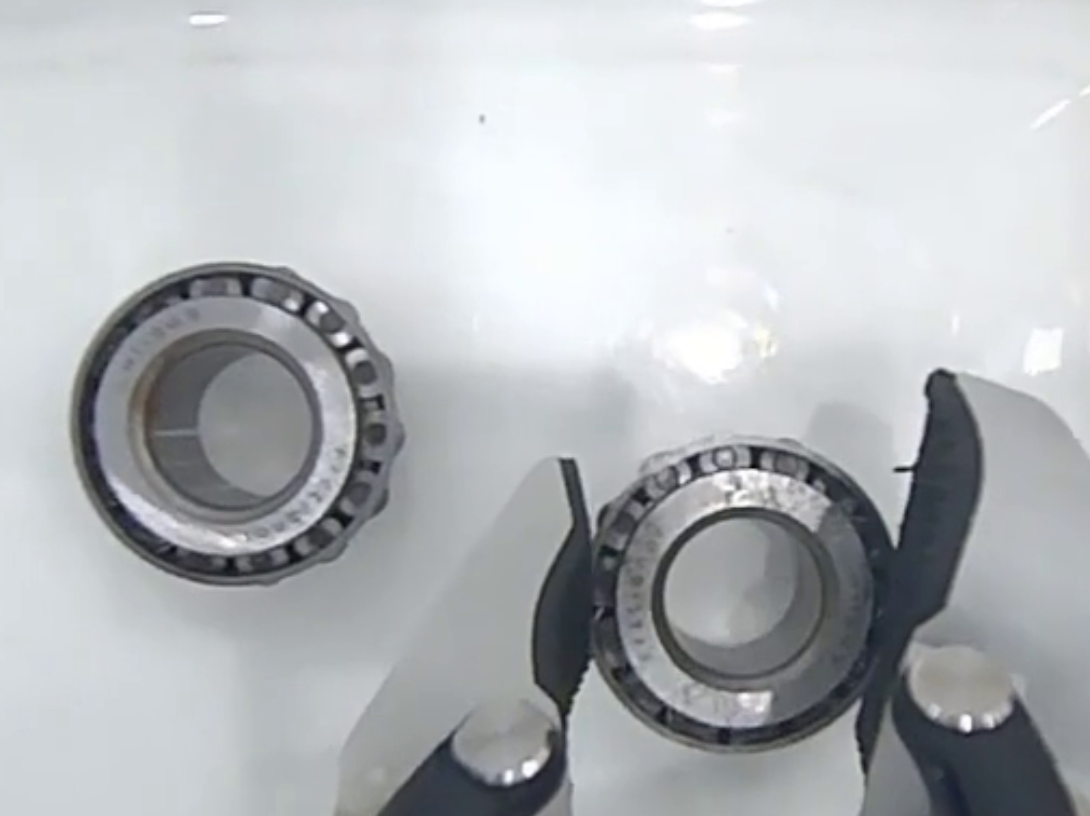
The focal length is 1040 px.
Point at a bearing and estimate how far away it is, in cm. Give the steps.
Pixel: (637, 607)
Edge pixels: (738, 752), (746, 439)
Apparent size = sqrt((746 - 738)^2 + (752 - 439)^2) = 313 px
Real size ≈ 3.5 cm
Distance from the camera = focal length * real size / apparent size = 1040 * 3.5 / 313 = 11.6 cm
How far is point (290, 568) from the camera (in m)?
0.123
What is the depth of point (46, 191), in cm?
13.2
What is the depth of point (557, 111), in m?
0.135
